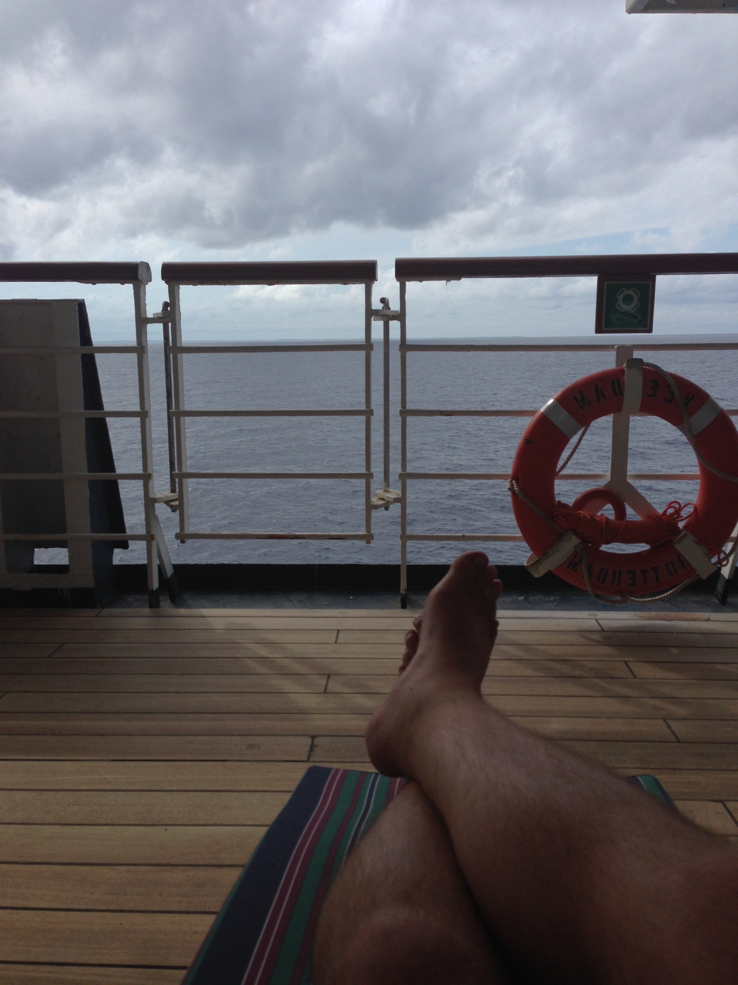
So how far away from us is the railing vertical post at (402, 446) in this picture? Give it in m. Round it. 3.0 meters.
Check which of the spot at pixel (210, 802) and the green life buoy sign is farther from the camera. The green life buoy sign.
Can you estimate how far the railing vertical post at (402, 446) is from the white ship railing at (183, 412)? Give it in m. Round it. 0.7 meters.
In terms of distance to the camera, which is greater: the spot at pixel (266, 781) or the spot at pixel (146, 286)? The spot at pixel (146, 286).
What is the depth value of the white ship railing at (183, 412)? Give it in m. Round it. 2.9 meters.
Where along the depth axis is the spot at pixel (19, 498), counting from the camera? Give it in m. Round it. 3.1 meters.
Can you estimate how far the green life buoy sign at (625, 303) is from the spot at pixel (210, 802)? Give it in m. Round it. 1.9 meters.
